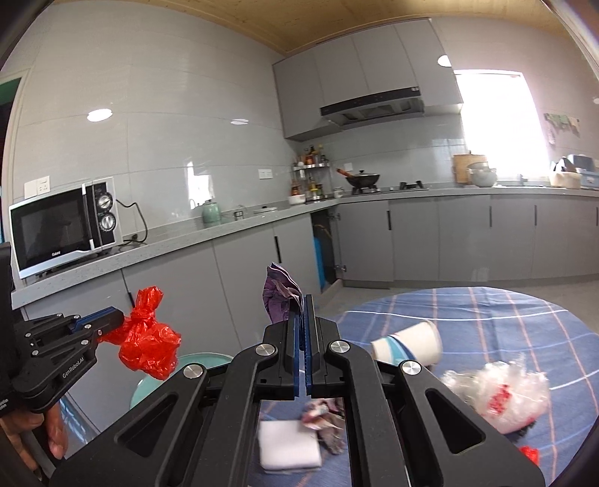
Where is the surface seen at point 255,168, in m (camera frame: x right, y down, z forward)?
(-0.355, -0.667, 1.907)

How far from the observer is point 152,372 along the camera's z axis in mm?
152

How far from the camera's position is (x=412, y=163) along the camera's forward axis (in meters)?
1.92

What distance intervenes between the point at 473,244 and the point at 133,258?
1.96m

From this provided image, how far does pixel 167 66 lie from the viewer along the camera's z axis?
109.3 cm

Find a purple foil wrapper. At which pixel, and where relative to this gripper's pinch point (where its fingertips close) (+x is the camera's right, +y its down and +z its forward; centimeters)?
[279, 295], offset (-1.1, -0.9, -0.4)

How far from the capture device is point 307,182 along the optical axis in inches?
94.83

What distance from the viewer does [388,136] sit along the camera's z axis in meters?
1.97

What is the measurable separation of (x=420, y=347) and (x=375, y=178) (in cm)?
185.7

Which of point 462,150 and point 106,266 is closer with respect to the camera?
point 106,266

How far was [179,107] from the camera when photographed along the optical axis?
1.25 meters

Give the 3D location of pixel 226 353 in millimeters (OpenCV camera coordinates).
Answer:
(-316, 484, 926)

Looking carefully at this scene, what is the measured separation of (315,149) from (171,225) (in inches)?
67.87

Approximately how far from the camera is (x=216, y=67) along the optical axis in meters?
1.46

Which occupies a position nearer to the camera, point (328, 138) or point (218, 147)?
point (218, 147)

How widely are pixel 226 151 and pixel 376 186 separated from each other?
4.751ft

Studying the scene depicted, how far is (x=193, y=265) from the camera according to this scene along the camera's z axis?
816 millimetres

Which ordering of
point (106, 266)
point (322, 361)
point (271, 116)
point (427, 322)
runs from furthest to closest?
point (271, 116)
point (106, 266)
point (427, 322)
point (322, 361)
